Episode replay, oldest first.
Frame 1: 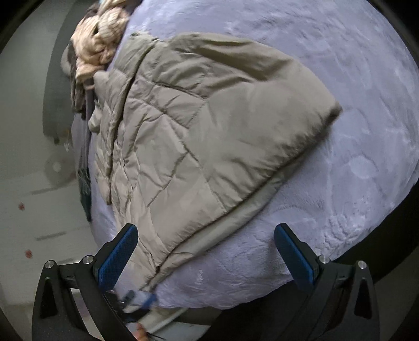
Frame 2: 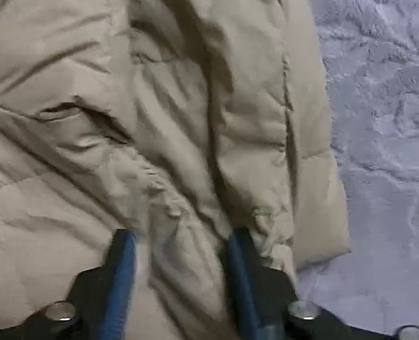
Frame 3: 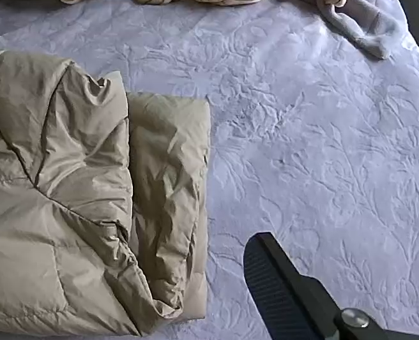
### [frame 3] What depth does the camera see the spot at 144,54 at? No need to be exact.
Estimated at 547mm.

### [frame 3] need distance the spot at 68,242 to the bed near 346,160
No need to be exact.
About 343mm apart.

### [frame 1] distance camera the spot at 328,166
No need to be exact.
105mm from the camera.

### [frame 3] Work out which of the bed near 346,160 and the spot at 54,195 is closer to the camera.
It looks like the spot at 54,195 is nearer.

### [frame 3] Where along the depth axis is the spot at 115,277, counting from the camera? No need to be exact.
Somewhere near 301mm.

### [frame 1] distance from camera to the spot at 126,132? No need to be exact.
That's 288mm.

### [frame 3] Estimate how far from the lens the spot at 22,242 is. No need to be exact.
286mm or so.

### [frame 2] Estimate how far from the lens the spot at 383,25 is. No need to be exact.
The camera is 163mm from the spot at 383,25.

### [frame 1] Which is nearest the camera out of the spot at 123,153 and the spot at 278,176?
The closer one is the spot at 278,176.

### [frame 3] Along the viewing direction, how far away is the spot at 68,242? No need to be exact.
Roughly 303mm from the viewpoint.

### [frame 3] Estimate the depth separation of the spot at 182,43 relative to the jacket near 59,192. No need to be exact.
The spot at 182,43 is farther by 249mm.

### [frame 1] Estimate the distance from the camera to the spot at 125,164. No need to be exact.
Approximately 299mm.

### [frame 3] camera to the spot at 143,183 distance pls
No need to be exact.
About 346mm from the camera.

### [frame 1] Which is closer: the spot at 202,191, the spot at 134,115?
That would be the spot at 202,191.

